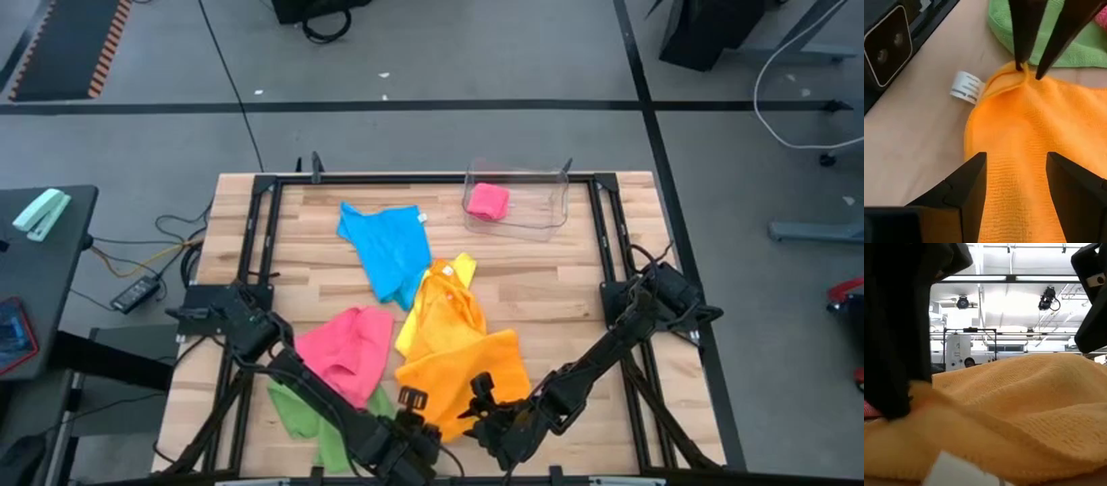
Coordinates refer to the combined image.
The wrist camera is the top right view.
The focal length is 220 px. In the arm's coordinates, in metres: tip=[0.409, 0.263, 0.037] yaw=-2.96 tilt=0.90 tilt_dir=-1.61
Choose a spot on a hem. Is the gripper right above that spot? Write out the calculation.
Hem: at (1017, 76)
Going straight down, the gripper lands at: (1002, 177)
Gap right in the picture ≈ 0.011 m
Gap up in the picture ≈ 0.079 m
Picture right, in the arm's axes = (cos(yaw), sin(yaw)) = (cos(-2.96), sin(-2.96)) = (-0.984, -0.181)
Picture up, in the arm's axes = (-sin(yaw), cos(yaw)) = (0.181, -0.984)
Move = gap right × picture right + gap up × picture up = 0.011 × (-0.984, -0.181) + 0.079 × (0.181, -0.984) = (0.003, -0.080) m
Goal = tip + move = (0.409, 0.263) + (0.003, -0.080) = (0.412, 0.183) m
Distance to move = √(0.003² + (-0.080)²) = 0.080 m
Lined up (within 0.02 m)? 0.080 ≥ 0.02, so no
